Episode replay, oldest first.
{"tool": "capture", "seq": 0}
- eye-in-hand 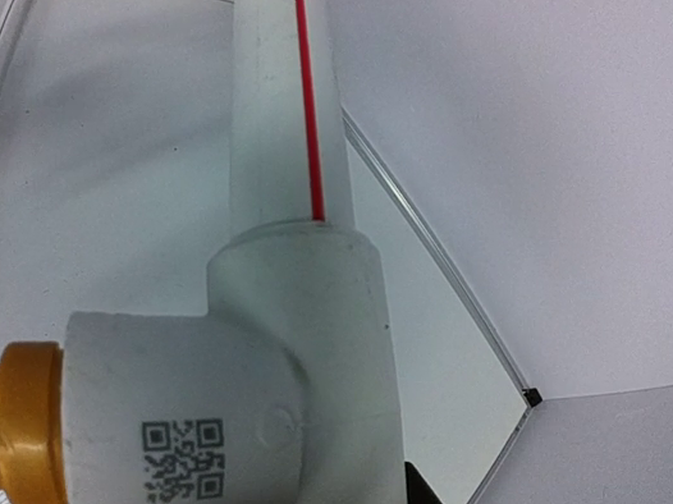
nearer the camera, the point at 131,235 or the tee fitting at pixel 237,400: The tee fitting at pixel 237,400.
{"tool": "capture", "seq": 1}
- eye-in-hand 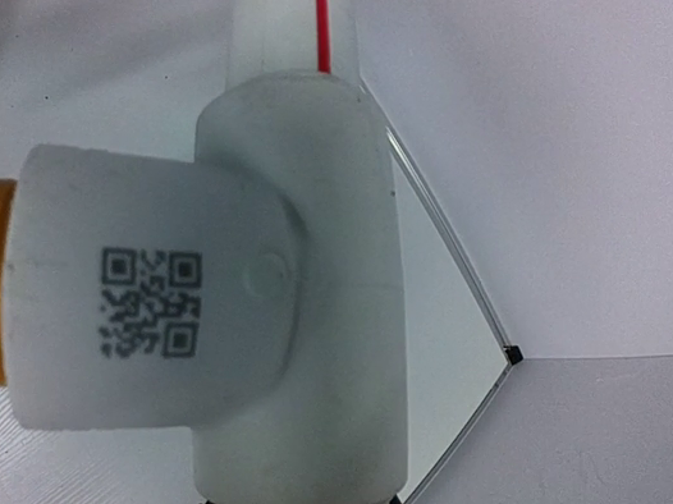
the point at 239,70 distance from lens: 7.1cm.
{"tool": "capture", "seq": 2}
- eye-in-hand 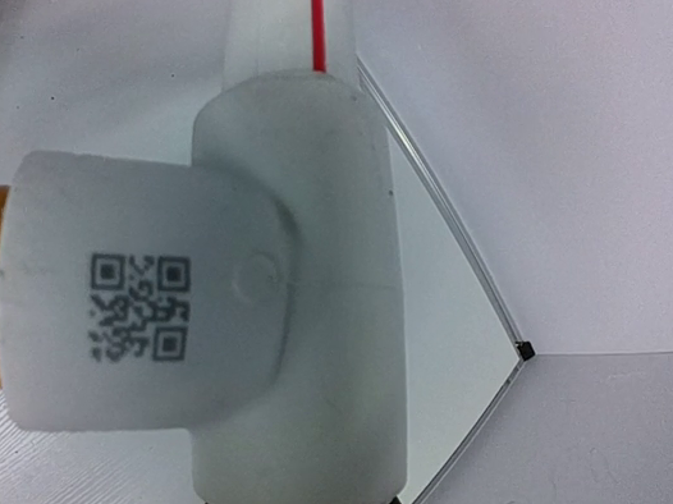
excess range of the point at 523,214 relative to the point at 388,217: 52.9cm.
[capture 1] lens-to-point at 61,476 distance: 32.7cm.
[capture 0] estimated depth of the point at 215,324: 6.4cm.
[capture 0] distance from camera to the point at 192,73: 53.7cm.
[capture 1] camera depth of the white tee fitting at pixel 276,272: 5.3cm.
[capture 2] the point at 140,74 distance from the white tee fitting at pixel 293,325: 49.0cm.
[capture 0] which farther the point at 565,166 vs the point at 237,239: The point at 565,166.
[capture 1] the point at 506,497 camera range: 48.6cm.
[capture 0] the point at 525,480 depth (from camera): 56.0cm.
